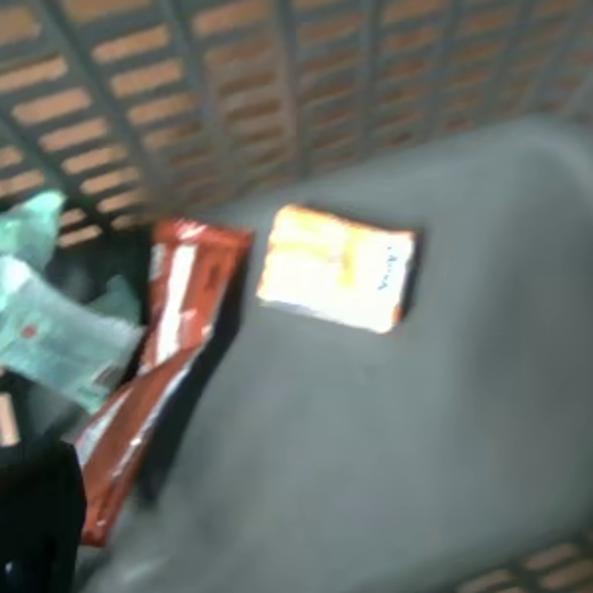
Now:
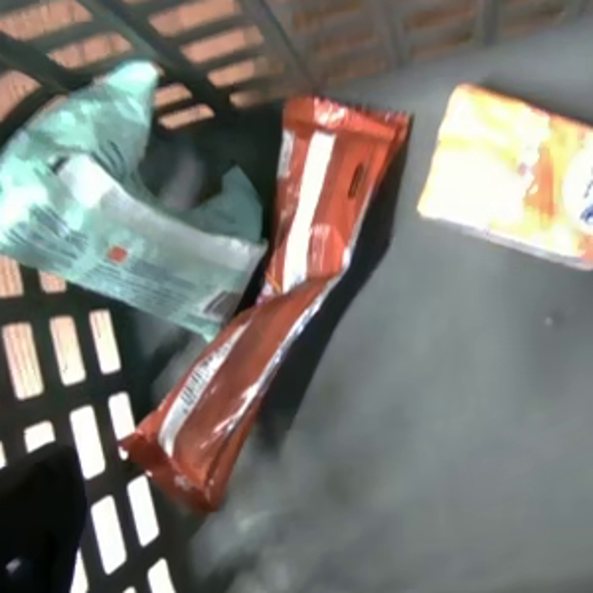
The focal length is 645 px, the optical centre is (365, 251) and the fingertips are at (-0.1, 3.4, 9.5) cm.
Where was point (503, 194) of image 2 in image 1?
[320, 278]
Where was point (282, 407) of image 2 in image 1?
[158, 464]
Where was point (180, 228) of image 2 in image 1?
[79, 311]
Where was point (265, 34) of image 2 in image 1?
[142, 173]
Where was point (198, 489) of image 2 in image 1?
[89, 530]
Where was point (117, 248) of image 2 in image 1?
[29, 327]
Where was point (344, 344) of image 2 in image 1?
[209, 407]
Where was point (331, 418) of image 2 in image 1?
[201, 469]
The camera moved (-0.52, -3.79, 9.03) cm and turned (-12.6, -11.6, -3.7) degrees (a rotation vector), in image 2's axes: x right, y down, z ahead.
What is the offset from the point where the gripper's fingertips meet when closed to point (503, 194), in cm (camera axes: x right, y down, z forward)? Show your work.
Same point in image 1: (320, 278)
Lens distortion: small
With the camera's turn undone = (320, 278) rotated by (12.6, 11.6, 3.7) degrees = (455, 135)
Parallax in y = 135 - 194 = -59 px
Pixels from centre = 135 - 251 = -116 px
Depth = (focal length × move down - pixels from centre × move ahead) / parallax = (645 × (-3.79) - (-116) × 9.03) / (-59) = (-2444.55 - (-1047.48)) / (-59) = -1397.07 / (-59) = 23.7 cm
Right of the camera = (x - centre x) × depth / focal length = (503 - 365) × 23.7 / 645 = 5.1 cm
Down from the camera = (y - centre y) × depth / focal length = (194 - 251) × 23.7 / 645 = -2.1 cm
Offset = (right, down, depth) - fingertips = (5.1, -2.1, 23.7) - (-0.1, 3.4, 9.5) = (5.2, -5.5, 14.2) cm
If I closed now, would that point be between the fingertips? no
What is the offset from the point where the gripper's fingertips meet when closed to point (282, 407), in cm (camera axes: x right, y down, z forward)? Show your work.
Same point in image 1: (158, 464)
Lens distortion: small
With the camera's turn undone = (158, 464) rotated by (12.6, 11.6, 3.7) degrees = (293, 301)
Parallax in y = 301 - 407 = -106 px
Pixels from centre = 301 - 251 = 50 px
Depth = (focal length × move down - pixels from centre × move ahead) / parallax = (645 × (-3.79) - 50 × 9.03) / (-106) = (-2444.55 - 451.5) / (-106) = -2896.05 / (-106) = 27.3 cm
Right of the camera = (x - centre x) × depth / focal length = (282 - 365) × 27.3 / 645 = -3.5 cm
Down from the camera = (y - centre y) × depth / focal length = (407 - 251) × 27.3 / 645 = 6.6 cm
Offset = (right, down, depth) - fingertips = (-3.5, 6.6, 27.3) - (-0.1, 3.4, 9.5) = (-3.4, 3.2, 17.8) cm
If I closed now, would that point be between the fingertips? no
